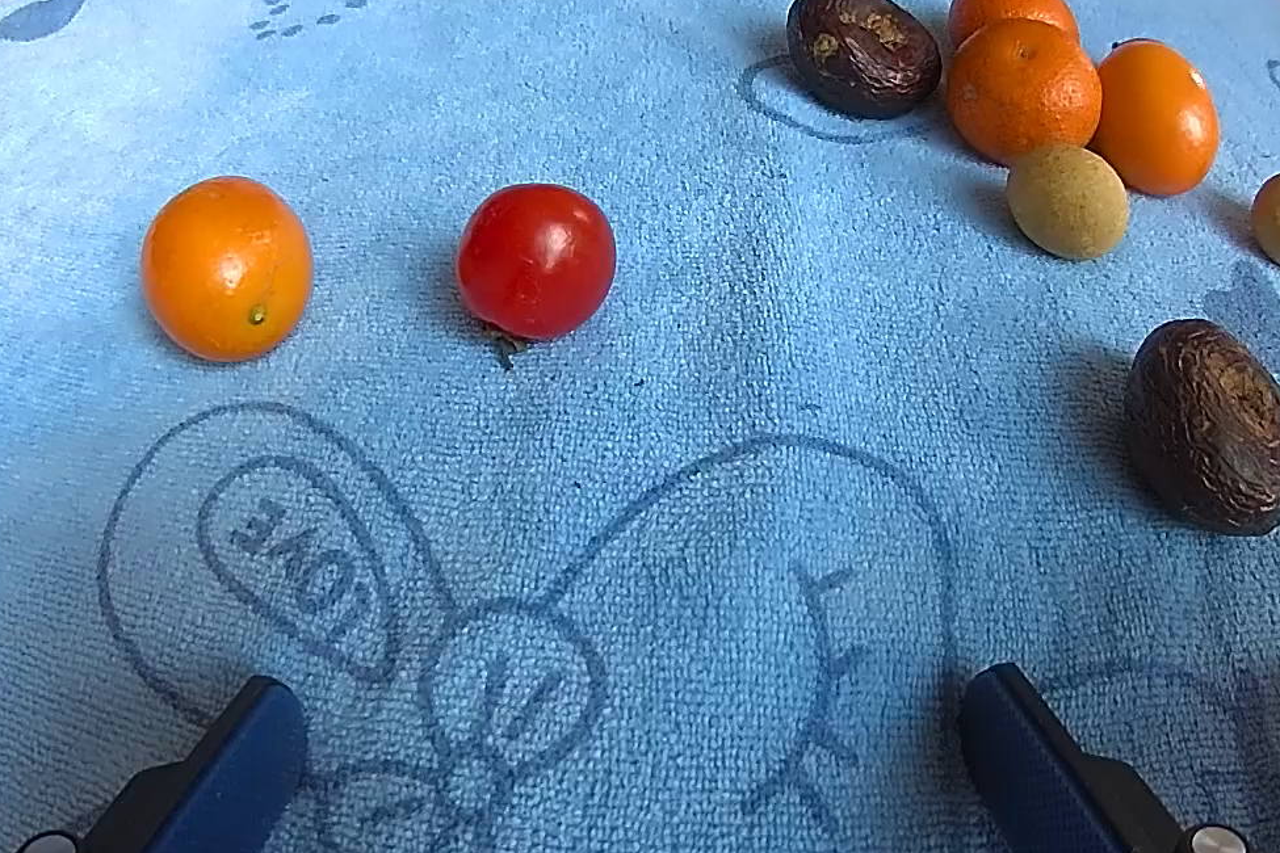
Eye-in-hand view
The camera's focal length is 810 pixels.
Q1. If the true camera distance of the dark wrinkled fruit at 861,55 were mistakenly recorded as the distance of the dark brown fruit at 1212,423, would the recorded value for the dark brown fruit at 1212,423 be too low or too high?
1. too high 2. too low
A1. 1

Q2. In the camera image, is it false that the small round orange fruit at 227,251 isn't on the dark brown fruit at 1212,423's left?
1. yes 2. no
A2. 1

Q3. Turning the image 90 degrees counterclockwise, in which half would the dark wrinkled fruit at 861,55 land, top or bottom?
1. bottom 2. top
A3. 2

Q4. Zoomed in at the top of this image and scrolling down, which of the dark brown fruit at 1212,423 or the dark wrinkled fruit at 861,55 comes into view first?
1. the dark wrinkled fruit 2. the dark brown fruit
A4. 1

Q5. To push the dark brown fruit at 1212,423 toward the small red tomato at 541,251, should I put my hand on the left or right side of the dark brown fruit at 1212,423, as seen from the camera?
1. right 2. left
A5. 1

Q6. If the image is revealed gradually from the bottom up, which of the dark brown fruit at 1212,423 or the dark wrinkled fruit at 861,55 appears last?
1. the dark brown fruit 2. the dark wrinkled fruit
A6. 2

